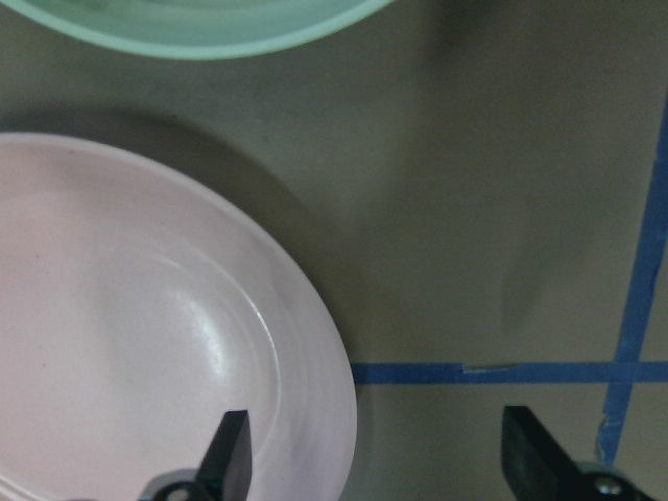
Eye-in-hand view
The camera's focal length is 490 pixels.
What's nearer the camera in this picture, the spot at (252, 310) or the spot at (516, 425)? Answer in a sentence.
That's the spot at (516, 425).

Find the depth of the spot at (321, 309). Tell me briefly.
Estimated at 18.1 cm.

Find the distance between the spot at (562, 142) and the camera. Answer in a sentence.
I'd estimate 16.8 cm.

